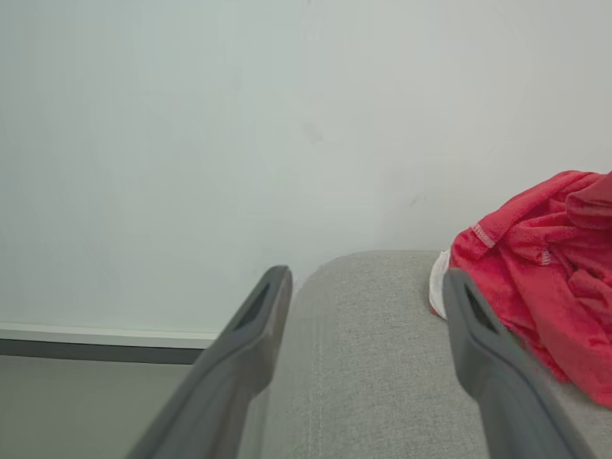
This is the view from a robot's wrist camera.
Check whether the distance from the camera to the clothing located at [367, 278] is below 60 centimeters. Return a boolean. true
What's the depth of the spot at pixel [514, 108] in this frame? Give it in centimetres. 49.4 centimeters
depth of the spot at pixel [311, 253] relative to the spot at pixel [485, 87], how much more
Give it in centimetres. 12.8 centimeters
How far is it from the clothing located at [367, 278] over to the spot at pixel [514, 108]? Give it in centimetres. 32.9 centimeters
